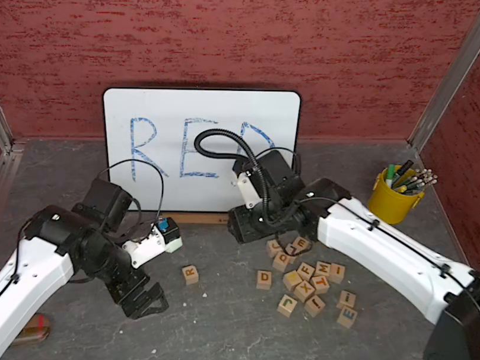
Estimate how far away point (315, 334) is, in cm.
89.1
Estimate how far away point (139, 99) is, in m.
0.90
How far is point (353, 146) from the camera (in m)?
1.24
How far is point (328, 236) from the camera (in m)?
0.58
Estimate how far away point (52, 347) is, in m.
0.87
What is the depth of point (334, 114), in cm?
119.5
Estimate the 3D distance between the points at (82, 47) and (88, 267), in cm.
61.7
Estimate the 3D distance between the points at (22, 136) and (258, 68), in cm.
70.8
